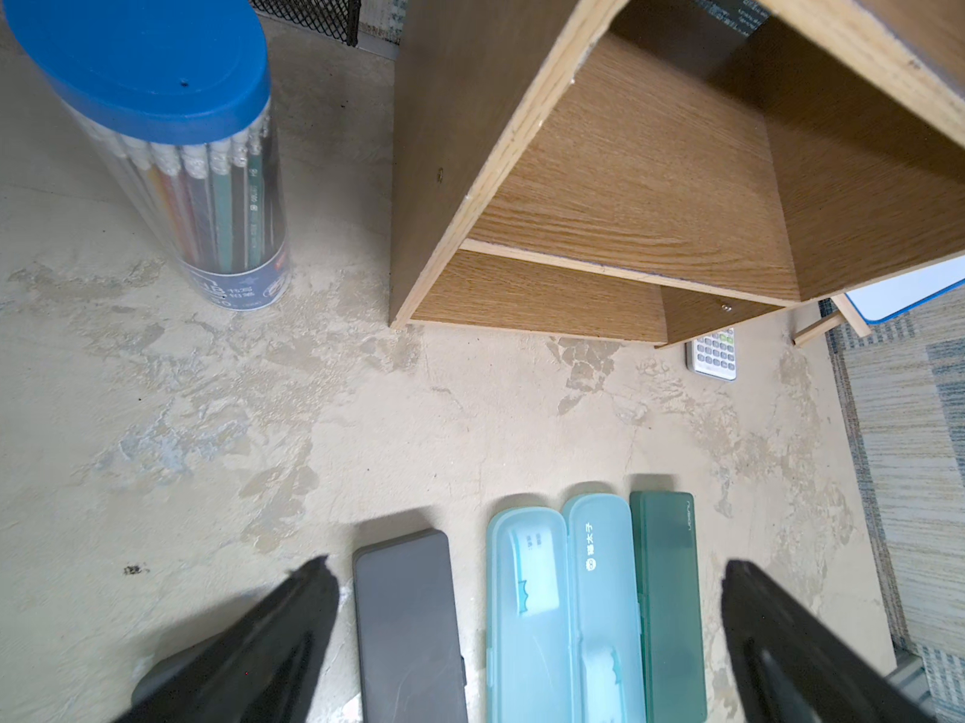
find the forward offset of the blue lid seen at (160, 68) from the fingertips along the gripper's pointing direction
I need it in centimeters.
10 centimeters more.

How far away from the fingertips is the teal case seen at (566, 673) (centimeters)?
roughly 32 centimeters

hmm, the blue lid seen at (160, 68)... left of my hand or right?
Left, I think.

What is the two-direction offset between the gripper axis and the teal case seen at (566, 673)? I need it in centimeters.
Move 3 centimeters right and 29 centimeters down.

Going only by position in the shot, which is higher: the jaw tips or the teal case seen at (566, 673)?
The jaw tips are higher in the shot.

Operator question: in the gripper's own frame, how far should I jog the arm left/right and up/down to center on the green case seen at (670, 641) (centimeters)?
You'd move 13 centimeters right and 32 centimeters down.

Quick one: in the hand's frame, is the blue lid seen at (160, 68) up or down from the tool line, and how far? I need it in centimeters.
The gripper should go 11 centimeters up.

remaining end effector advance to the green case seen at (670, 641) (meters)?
Still 0.17 meters.

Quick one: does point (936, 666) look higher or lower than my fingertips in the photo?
Point (936, 666) is lower in the photo.

